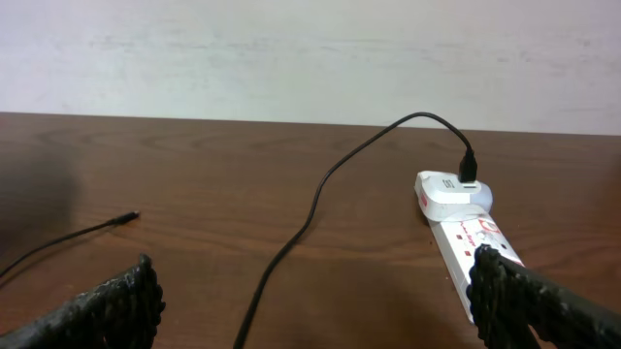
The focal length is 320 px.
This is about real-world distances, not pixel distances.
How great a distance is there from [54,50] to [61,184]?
31.2cm

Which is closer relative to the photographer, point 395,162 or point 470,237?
point 470,237

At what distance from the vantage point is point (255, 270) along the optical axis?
0.309m

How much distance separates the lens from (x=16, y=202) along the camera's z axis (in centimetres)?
39.9

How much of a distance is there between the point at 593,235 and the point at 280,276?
14.17 inches

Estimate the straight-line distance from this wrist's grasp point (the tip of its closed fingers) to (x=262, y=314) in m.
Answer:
0.199

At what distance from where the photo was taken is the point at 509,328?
0.082m

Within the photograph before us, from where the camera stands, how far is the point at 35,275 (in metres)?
0.301

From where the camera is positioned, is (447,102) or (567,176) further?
(447,102)

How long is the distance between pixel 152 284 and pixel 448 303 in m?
0.267

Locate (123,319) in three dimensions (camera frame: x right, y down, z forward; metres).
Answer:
(-0.046, 0.036, 0.078)

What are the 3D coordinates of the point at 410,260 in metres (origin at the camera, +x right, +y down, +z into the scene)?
(0.106, 0.090, 0.324)

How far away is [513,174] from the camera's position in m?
0.469

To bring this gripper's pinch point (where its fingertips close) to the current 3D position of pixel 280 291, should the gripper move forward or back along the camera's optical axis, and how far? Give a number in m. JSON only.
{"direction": "forward", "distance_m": 0.195}

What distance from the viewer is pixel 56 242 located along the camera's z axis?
33.8cm

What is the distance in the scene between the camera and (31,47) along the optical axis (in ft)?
1.905

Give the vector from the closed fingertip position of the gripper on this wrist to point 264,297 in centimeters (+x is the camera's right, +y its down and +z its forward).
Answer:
(-3.9, 7.8, 19.0)

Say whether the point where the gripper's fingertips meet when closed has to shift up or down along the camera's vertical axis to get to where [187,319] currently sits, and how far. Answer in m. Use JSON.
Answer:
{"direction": "down", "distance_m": 0.089}

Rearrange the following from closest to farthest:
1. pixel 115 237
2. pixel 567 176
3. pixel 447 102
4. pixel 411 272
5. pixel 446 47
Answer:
pixel 411 272
pixel 115 237
pixel 567 176
pixel 446 47
pixel 447 102

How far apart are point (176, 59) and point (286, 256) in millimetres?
443

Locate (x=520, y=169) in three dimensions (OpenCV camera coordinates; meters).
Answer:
(0.329, -0.006, 0.483)

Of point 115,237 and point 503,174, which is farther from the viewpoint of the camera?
point 503,174

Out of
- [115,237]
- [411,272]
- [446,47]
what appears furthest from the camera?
[446,47]

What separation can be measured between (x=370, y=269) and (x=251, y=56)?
1.402ft

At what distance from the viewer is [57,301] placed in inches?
10.93

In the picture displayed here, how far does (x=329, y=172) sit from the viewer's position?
1.529 ft

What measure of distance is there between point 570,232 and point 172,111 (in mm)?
663
